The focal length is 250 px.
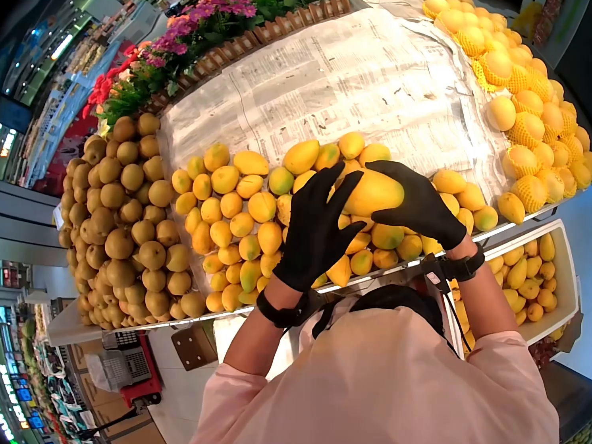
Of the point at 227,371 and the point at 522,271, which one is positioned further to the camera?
the point at 522,271

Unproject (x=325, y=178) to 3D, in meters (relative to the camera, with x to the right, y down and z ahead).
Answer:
(0.040, -0.060, 0.332)

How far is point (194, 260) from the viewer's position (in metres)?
0.737

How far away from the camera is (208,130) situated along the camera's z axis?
673 millimetres

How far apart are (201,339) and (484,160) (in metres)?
2.223

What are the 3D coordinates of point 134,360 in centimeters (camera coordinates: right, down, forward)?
(-185.6, 148.0, 197.5)

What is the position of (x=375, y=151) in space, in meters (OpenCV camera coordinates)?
(0.181, -0.166, 0.530)

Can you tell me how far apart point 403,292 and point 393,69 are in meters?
0.578

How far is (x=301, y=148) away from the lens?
544 mm

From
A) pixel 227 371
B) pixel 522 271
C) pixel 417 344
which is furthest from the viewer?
pixel 522 271

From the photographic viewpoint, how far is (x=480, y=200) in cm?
48.1

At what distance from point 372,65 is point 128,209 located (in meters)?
0.823

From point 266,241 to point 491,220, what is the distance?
1.847 feet

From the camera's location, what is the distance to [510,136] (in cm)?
46.6

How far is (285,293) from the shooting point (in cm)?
33.8

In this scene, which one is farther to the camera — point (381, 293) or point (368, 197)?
point (381, 293)

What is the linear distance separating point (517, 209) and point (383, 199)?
432mm

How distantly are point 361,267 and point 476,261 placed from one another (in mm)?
278

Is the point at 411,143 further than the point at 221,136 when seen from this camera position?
No

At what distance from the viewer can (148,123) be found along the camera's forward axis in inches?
26.44

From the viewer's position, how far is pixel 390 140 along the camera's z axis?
586 millimetres

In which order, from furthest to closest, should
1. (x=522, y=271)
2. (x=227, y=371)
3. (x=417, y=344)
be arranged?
(x=522, y=271) → (x=227, y=371) → (x=417, y=344)

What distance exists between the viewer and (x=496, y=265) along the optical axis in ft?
1.934
